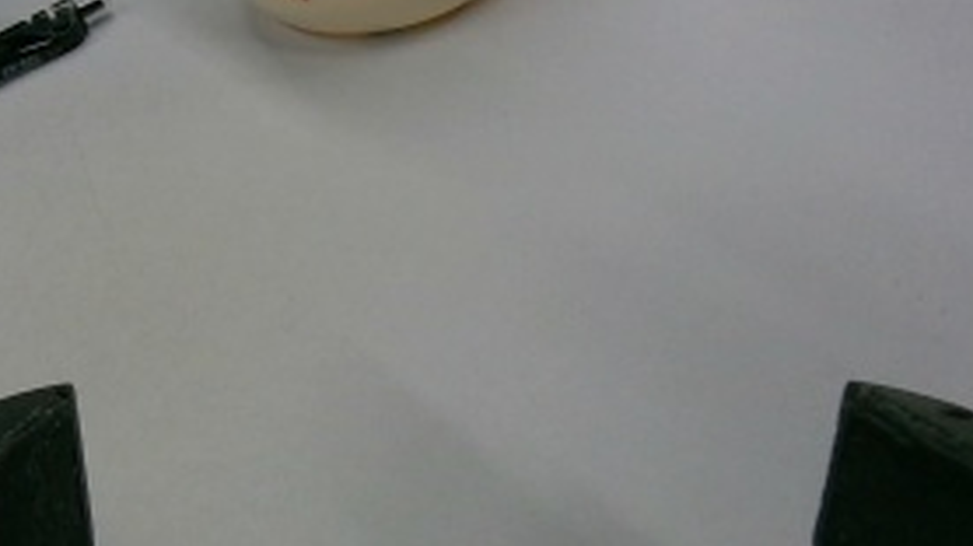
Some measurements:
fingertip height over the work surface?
The tips are 0.042m up.
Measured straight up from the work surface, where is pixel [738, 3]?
It's 0.000m up.
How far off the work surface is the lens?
It's 0.140m up.
